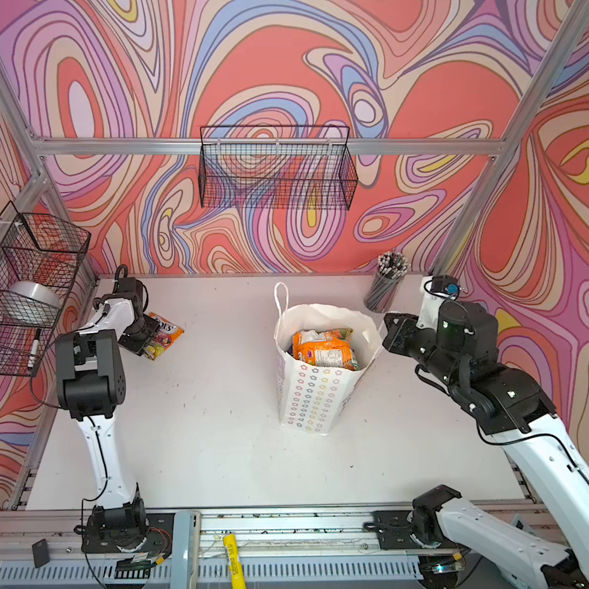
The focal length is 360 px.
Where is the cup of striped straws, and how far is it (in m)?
(393, 266), 1.016 m
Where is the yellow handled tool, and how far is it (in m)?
(229, 540), 0.715 m
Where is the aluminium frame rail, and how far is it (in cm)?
(214, 146), 90.2 cm
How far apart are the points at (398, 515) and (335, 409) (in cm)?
25.6
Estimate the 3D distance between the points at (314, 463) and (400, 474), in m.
0.199
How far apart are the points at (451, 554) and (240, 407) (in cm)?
53.7
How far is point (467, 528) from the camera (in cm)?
58.7
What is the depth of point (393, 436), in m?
0.886
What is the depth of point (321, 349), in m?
0.811
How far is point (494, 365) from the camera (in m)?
0.493
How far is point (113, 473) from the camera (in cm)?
62.0
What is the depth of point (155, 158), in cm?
97.5
